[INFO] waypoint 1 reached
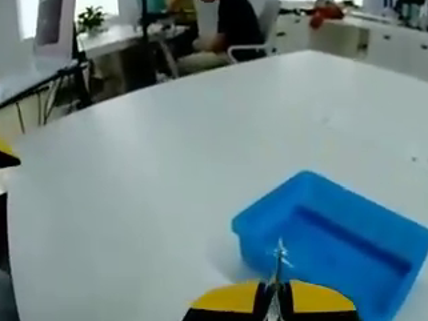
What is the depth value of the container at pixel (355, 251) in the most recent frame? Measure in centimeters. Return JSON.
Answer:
{"result_cm": 26.4}
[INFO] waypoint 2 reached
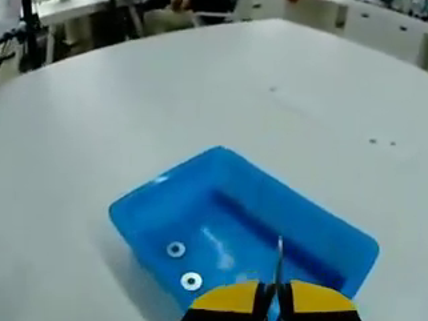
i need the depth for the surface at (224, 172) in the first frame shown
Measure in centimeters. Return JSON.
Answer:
{"result_cm": 41.5}
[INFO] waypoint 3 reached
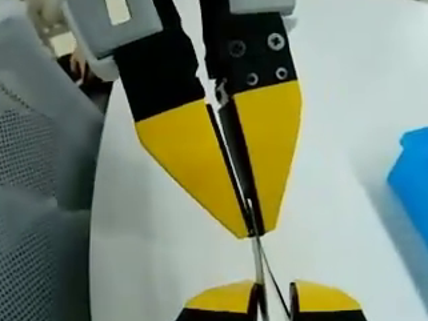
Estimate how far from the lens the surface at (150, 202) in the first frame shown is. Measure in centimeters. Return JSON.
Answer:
{"result_cm": 37.5}
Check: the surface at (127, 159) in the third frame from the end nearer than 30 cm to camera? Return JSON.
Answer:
{"result": false}
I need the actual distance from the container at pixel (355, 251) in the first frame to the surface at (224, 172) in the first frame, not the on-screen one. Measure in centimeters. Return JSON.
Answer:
{"result_cm": 21.7}
